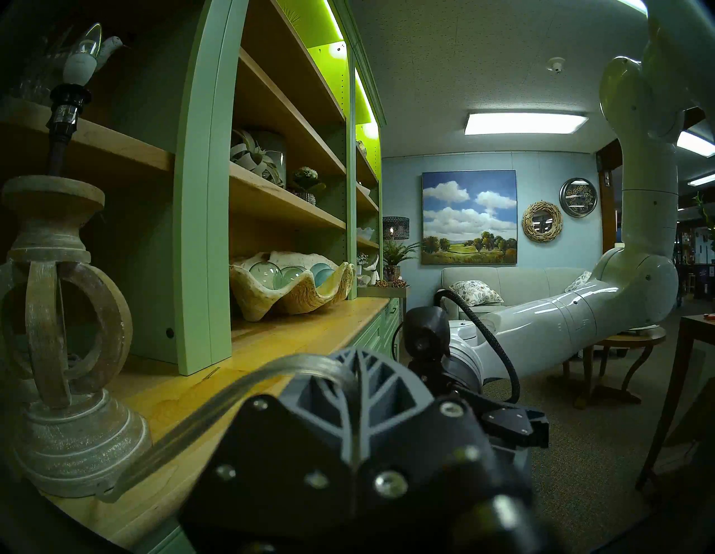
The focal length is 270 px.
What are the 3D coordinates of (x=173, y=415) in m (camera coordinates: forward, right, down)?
(0.259, -0.195, 0.146)

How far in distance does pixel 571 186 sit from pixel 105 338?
4.425 m

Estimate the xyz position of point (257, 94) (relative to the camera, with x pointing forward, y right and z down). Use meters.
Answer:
(0.616, -0.248, -0.457)

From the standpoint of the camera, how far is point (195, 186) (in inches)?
14.78

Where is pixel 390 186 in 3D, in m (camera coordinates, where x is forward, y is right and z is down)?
(3.633, 0.461, -1.242)

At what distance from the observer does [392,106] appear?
2517mm

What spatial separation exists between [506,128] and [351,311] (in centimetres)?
291.3

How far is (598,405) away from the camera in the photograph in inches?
57.59

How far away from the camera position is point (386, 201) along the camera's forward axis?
11.966 ft

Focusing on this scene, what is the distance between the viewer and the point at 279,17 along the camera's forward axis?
61.2cm

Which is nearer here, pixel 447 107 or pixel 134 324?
pixel 134 324

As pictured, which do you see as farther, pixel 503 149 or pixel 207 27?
pixel 503 149

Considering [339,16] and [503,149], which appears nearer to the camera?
[339,16]

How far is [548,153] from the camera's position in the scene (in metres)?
3.209

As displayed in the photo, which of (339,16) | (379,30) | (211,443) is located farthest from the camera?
(379,30)

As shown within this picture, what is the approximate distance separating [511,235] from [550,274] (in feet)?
2.237

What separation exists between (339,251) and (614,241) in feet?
12.225

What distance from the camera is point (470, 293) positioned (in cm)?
279.7

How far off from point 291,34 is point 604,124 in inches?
138.50

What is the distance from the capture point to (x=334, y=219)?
1.103 metres

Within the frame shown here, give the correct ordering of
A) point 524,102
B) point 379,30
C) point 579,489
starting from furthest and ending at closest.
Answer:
point 524,102 → point 379,30 → point 579,489

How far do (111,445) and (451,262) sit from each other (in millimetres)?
3637

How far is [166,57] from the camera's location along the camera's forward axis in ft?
1.175
